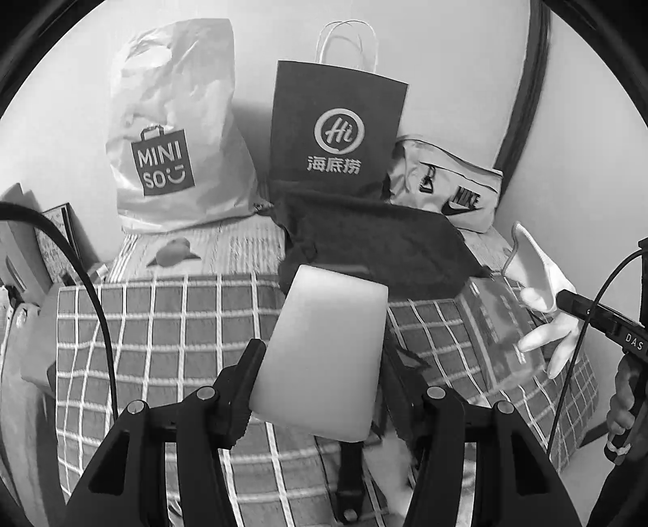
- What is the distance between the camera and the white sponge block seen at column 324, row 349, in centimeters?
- 10.3 centimeters.
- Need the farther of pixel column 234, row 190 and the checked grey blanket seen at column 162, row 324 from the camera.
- Pixel column 234, row 190.
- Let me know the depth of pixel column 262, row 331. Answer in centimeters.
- 26.3 centimeters.
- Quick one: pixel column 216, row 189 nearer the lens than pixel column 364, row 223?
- Yes.
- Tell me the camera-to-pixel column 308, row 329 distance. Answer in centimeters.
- 10.9 centimeters.
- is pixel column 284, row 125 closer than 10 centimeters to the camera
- No.
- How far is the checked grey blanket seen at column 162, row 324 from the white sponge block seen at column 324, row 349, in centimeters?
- 23.0 centimeters.
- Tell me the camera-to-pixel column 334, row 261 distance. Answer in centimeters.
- 35.9 centimeters.
